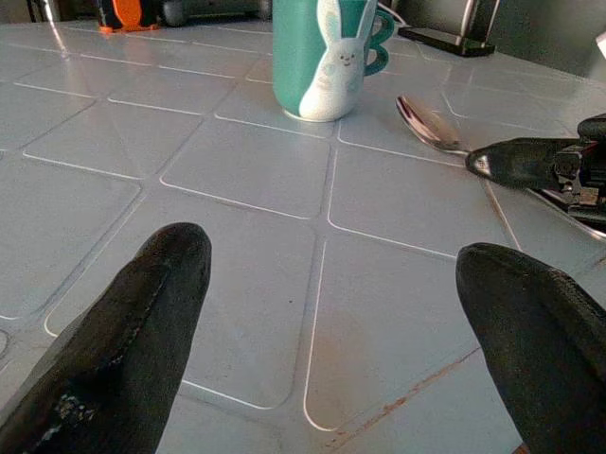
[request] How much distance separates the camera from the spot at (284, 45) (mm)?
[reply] Around 284 mm.
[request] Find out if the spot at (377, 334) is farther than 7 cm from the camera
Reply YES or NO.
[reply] YES
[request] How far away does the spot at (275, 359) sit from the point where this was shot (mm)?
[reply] 144 mm or so.
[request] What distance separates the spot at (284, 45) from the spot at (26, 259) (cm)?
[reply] Somewhere around 21.6 cm.
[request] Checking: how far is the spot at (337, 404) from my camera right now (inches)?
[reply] Roughly 5.2 in.
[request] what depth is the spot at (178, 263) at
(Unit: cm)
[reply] Roughly 7.8 cm from the viewpoint.
